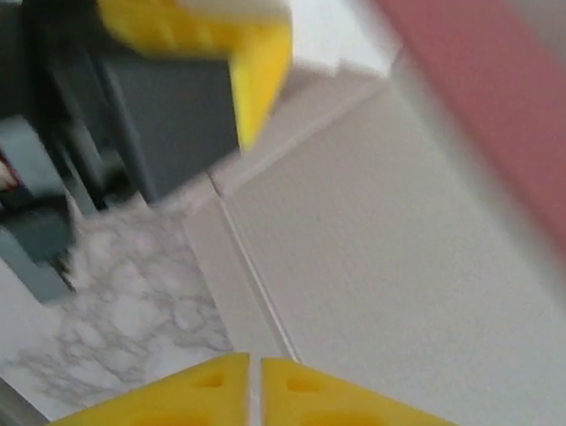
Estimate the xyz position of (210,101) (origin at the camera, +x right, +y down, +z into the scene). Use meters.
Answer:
(-0.021, -0.032, 0.147)

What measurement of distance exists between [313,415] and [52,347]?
0.288 m

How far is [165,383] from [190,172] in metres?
0.094

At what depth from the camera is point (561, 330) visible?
0.670 feet

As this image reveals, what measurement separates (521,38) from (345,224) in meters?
0.107

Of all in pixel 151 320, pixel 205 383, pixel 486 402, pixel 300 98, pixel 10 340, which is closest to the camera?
pixel 205 383

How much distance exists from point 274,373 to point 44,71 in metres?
0.097

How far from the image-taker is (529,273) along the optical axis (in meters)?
0.210

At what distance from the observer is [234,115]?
15.6 cm

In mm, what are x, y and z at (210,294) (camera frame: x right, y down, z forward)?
(-37, 41, 271)

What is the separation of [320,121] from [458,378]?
12.6 cm

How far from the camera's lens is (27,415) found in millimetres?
324

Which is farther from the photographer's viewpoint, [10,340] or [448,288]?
[10,340]

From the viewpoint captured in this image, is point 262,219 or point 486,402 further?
point 262,219

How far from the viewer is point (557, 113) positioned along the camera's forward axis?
8.24 inches

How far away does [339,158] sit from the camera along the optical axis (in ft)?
0.808

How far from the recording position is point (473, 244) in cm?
21.9

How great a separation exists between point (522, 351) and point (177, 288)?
0.538 feet

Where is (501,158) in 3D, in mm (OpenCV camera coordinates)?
(88, -22, 217)

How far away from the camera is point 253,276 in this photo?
261mm

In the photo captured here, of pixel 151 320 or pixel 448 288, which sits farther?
pixel 151 320

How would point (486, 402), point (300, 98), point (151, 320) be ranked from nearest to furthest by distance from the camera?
1. point (486, 402)
2. point (300, 98)
3. point (151, 320)

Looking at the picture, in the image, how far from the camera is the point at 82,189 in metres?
0.158
